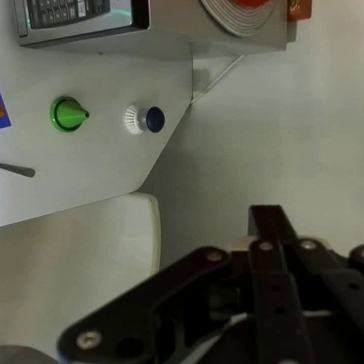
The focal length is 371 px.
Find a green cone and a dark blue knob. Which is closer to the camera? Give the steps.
Green cone: at (70, 114), depth ≈ 71.0 cm
Dark blue knob: at (156, 120), depth ≈ 85.2 cm
Compare the depths: 71.0 < 85.2
Closer to the camera: green cone
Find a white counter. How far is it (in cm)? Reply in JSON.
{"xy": [77, 172], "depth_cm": 78.4}
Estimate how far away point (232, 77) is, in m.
0.979
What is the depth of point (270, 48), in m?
0.772
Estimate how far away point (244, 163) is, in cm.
100.6
